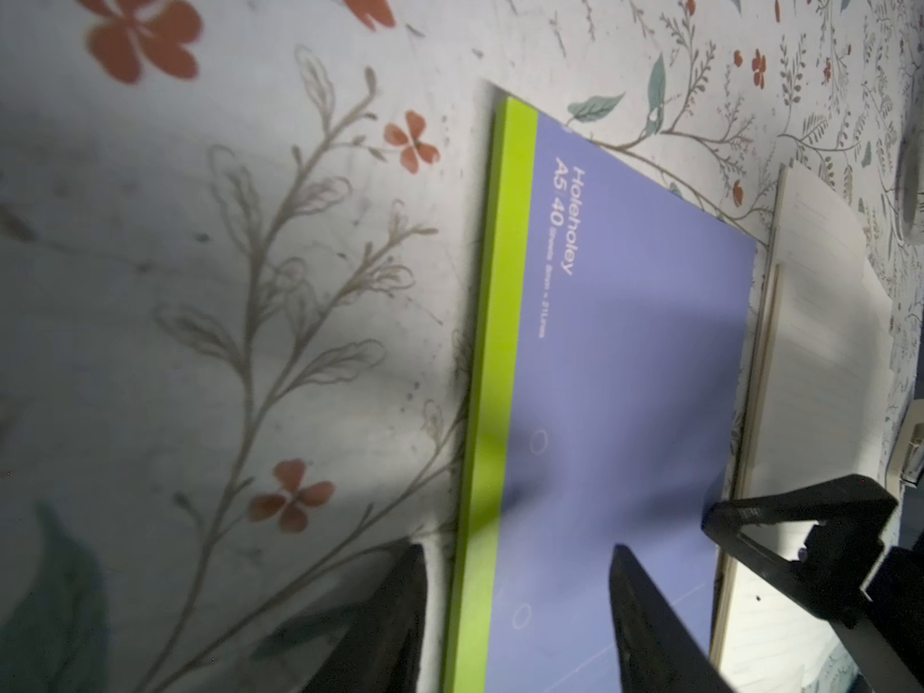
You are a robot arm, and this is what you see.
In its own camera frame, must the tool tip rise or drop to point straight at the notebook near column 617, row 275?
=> Up.
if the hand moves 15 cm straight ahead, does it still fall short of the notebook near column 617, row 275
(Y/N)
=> N
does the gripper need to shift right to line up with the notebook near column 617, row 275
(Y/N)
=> Y
